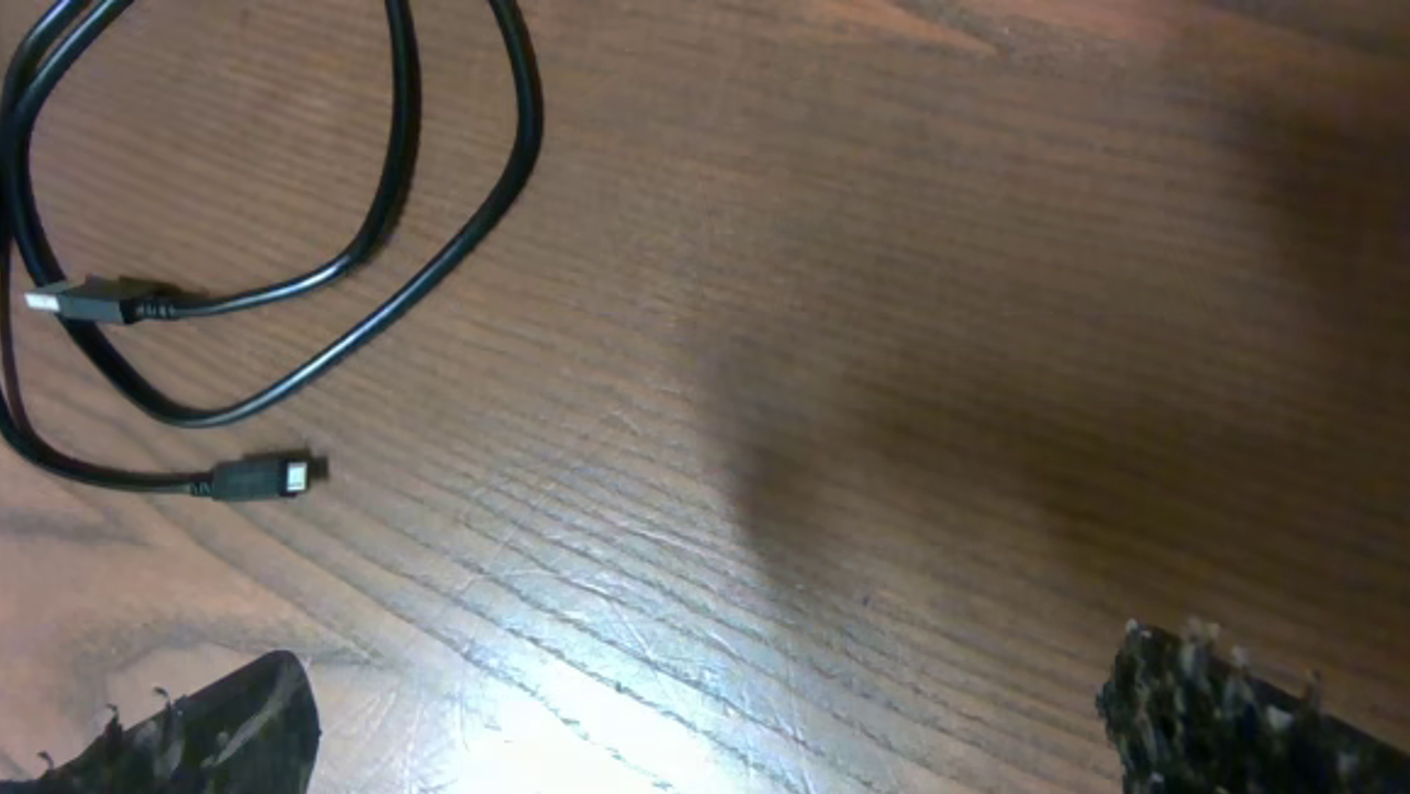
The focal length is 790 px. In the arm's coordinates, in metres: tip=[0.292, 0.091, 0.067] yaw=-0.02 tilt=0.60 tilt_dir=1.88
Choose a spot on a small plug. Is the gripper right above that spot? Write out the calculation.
Small plug: at (249, 478)
Where the gripper would land: (767, 645)
Error right in the picture: about -0.134 m
Error up in the picture: about 0.037 m
Picture right, in the arm's axes = (cos(yaw), sin(yaw)) = (cos(-0.02), sin(-0.02)) = (1.000, -0.020)
Picture up, in the arm's axes = (-sin(yaw), cos(yaw)) = (0.020, 1.000)
Move = error right * picture right + error up * picture up = -0.134 * (1.000, -0.020) + 0.037 * (0.020, 1.000) = (-0.133, 0.040) m
Target = tip + move = (0.292, 0.091) + (-0.133, 0.040) = (0.159, 0.131) m
Distance to move = sqrt((-0.133)^2 + 0.040^2) = 0.139 m
Lined up (within 0.02 m)? 0.139 >= 0.02, so no
